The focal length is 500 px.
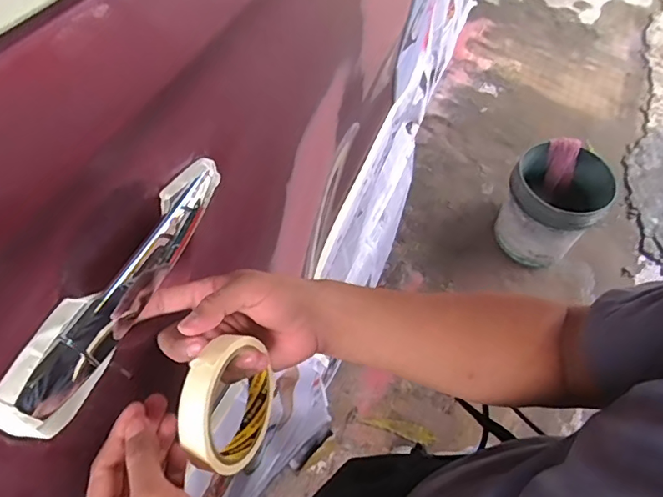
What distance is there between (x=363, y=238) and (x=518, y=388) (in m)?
0.967

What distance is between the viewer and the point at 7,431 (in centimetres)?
31.2

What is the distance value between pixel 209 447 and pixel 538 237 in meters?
1.620

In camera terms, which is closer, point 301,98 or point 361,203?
point 301,98

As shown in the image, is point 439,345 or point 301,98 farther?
point 301,98

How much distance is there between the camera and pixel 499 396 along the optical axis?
42.6 centimetres

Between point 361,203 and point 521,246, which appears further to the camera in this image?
point 521,246

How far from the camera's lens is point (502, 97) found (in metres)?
2.489

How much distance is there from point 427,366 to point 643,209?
213.6 centimetres

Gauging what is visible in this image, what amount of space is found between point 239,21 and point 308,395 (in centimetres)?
50.0

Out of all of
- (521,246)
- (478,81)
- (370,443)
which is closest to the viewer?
(370,443)

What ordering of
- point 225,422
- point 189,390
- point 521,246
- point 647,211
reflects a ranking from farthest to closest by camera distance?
point 647,211 → point 521,246 → point 225,422 → point 189,390

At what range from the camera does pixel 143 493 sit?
0.300 m

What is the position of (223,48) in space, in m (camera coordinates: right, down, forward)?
(-0.101, -0.187, 0.471)

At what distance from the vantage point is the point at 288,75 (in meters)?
0.610

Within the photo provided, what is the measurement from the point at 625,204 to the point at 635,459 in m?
2.215

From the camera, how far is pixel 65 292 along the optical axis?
0.350 metres

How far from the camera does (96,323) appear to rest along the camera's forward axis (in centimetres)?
48.7

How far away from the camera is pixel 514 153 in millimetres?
2247

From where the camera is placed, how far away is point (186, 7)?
0.421 metres

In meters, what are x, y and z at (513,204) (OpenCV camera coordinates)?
(0.624, -0.151, 1.734)

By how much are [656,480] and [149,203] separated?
38.0 cm

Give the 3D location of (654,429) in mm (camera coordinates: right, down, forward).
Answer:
(166, 94, 260)
